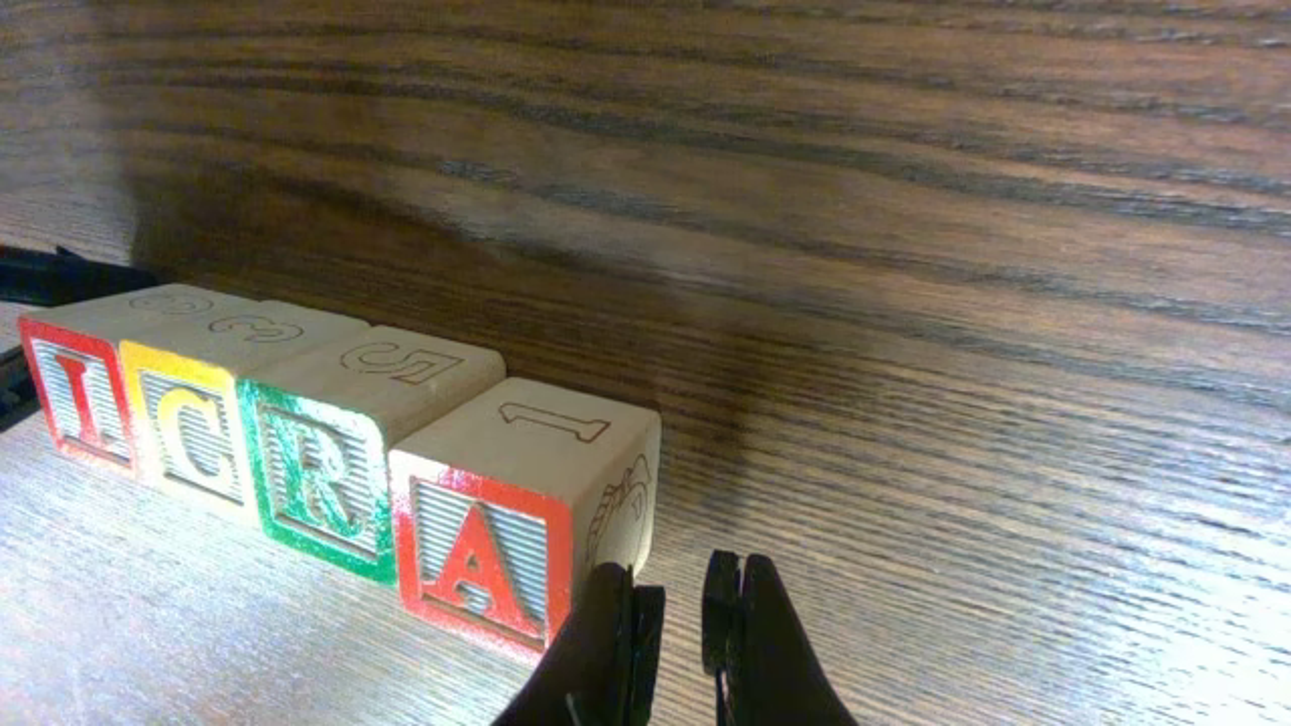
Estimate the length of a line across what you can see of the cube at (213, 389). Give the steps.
Actual size ~ 3.8 cm
Opposite edges: (160, 487), (260, 303)
Size in the image = sqrt((260 - 160)**2 + (487 - 303)**2) = 209 px
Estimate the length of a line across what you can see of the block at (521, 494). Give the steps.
Actual size ~ 4.1 cm
Opposite edges: (484, 644), (548, 386)
Size in the image = sqrt((548 - 484)**2 + (644 - 386)**2) = 266 px
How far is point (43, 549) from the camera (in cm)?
22.5
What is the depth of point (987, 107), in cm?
7.7
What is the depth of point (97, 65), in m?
0.137
